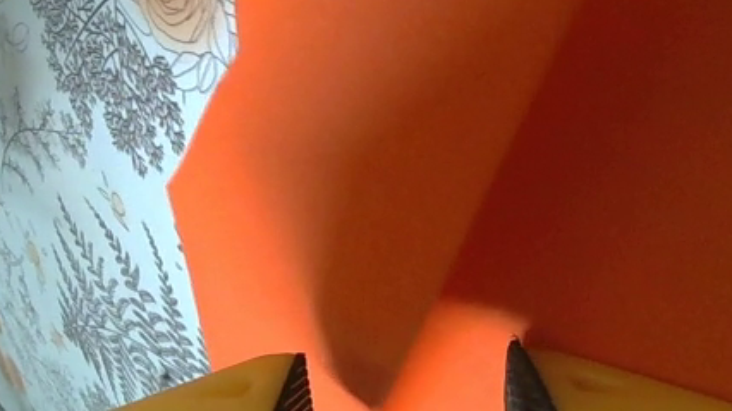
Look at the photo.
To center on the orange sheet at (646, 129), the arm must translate right.
